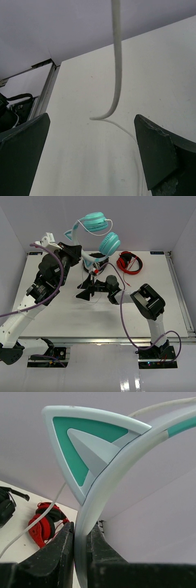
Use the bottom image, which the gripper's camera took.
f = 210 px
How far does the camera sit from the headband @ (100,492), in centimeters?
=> 11.4 centimeters
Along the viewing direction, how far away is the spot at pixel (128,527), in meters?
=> 0.974 meters
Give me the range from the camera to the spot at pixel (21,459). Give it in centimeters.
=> 67.5 centimeters
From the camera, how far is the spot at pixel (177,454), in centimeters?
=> 78.2 centimeters
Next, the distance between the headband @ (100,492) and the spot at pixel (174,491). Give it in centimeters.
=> 83.0 centimeters
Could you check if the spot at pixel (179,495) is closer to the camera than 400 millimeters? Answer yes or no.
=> no
